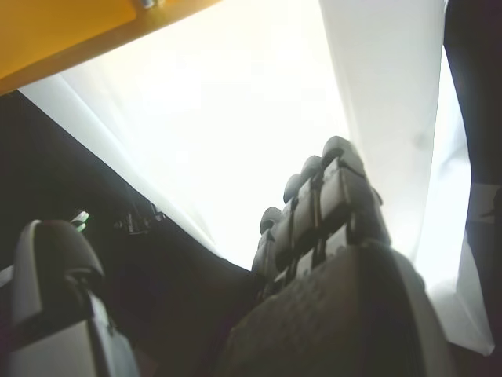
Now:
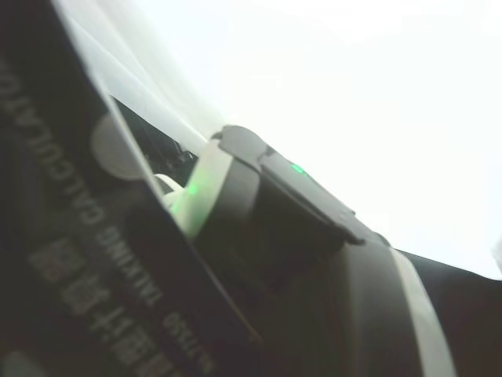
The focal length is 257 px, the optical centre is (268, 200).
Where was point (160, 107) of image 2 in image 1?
[147, 178]
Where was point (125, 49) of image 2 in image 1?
[131, 137]
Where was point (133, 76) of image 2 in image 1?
[131, 155]
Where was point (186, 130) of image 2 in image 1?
[164, 197]
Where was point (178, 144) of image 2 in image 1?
[155, 206]
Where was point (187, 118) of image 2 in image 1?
[167, 188]
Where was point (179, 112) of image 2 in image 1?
[161, 183]
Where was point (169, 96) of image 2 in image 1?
[156, 172]
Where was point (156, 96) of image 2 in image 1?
[146, 171]
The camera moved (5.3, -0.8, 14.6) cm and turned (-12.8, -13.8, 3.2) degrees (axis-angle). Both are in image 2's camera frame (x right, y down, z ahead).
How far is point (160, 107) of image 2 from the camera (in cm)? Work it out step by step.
In image 1: (147, 178)
Lens distortion: small
With the camera's turn undone = (147, 178) rotated by (12.8, 13.8, -3.2) degrees = (210, 127)
Disparity in x = 210 - 160 = 50 px
Pixels from centre = 210 - 268 = -58 px
Depth = (focal length · move right - pixels from centre · move ahead) / disparity = (257 · 5.3 - (-58) · 14.6) / 50 = (1362.1 - (-846.8)) / 50 = 2208.9 / 50 = 44.2 cm
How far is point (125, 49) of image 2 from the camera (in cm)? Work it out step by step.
In image 1: (131, 137)
Lens distortion: small
With the camera's turn undone = (131, 137) rotated by (12.8, 13.8, -3.2) degrees = (191, 87)
Disparity in x = 191 - 125 = 66 px
Pixels from centre = 191 - 268 = -77 px
Depth = (focal length · move right - pixels from centre · move ahead) / disparity = (257 · 5.3 - (-77) · 14.6) / 66 = (1362.1 - (-1124.2)) / 66 = 2486.3 / 66 = 37.7 cm
